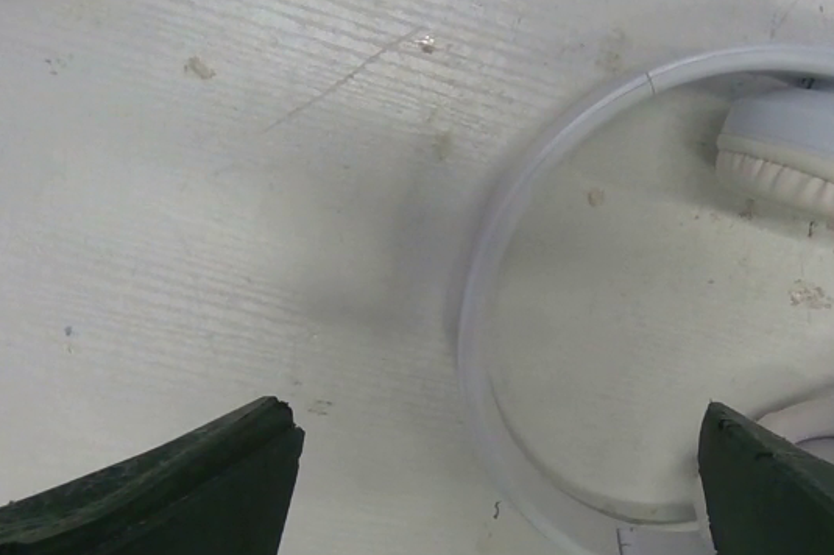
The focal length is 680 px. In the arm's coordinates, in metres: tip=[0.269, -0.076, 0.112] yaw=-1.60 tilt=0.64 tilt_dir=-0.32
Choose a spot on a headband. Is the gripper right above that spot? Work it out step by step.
Headband: at (477, 343)
Going straight down, the gripper lands at: (446, 306)
Gap right in the image ≈ 0.010 m
Gap up in the image ≈ -0.015 m
Image right, in the arm's axes = (cos(yaw), sin(yaw)) = (cos(-1.60), sin(-1.60)) = (-0.029, -1.000)
Image up, in the arm's axes = (-sin(yaw), cos(yaw)) = (1.000, -0.029)
Move = gap right × image right + gap up × image up = 0.010 × (-0.029, -1.000) + (-0.015) × (1.000, -0.029) = (-0.015, -0.010) m
New position = tip + move = (0.269, -0.076) + (-0.015, -0.010) = (0.254, -0.086) m
Distance to move = √((-0.015)² + (-0.010)²) = 0.018 m
Lined up (within 0.02 m)? 0.018 < 0.02, so yes
